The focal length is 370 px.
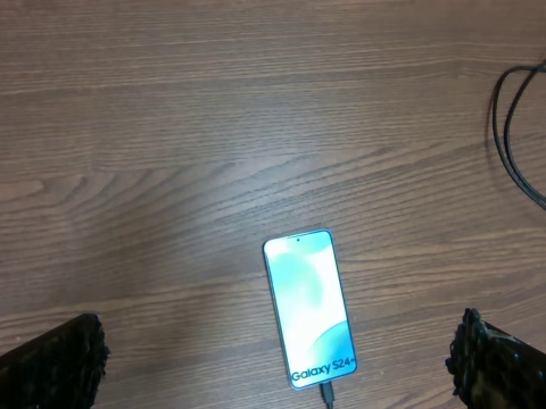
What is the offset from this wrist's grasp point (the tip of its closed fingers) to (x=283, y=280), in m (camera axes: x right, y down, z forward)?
(0.009, 0.045, 0.293)

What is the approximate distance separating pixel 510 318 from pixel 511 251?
8.2 cm

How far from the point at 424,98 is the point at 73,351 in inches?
18.04

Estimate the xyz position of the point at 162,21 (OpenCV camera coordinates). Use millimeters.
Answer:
(-118, -197, 398)

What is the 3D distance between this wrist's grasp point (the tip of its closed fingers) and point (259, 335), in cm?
31.0

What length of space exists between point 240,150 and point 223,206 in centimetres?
6.3

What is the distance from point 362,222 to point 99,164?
0.284 meters

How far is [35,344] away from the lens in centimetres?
7.5

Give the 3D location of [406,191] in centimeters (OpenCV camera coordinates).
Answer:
(15.7, -1.5, 42.9)

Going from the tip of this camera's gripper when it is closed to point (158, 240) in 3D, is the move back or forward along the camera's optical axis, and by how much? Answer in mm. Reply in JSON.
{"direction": "forward", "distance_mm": 282}

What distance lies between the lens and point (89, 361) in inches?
3.55

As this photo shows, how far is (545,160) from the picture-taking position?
46.8 cm

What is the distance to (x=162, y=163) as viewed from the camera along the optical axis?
0.385 meters

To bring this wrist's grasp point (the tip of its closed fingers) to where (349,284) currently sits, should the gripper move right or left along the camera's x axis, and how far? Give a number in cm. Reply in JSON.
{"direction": "right", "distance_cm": 8.3}

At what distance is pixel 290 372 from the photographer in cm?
38.2

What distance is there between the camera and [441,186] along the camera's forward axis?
43.8 cm

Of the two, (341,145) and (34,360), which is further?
(341,145)

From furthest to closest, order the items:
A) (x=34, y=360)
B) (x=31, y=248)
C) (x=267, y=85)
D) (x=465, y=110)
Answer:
(x=465, y=110)
(x=267, y=85)
(x=31, y=248)
(x=34, y=360)

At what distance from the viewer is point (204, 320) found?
37.9 centimetres

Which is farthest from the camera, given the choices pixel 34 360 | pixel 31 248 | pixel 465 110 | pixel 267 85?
pixel 465 110

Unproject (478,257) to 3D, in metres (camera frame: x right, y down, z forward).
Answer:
(0.250, 0.064, 0.439)

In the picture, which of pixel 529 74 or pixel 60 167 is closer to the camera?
pixel 60 167

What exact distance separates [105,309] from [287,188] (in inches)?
8.65

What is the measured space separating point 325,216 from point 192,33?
0.246 m

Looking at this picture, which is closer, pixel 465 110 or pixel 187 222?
pixel 187 222

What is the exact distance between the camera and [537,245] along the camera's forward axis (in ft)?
1.492

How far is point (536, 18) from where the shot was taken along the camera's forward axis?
1.589ft
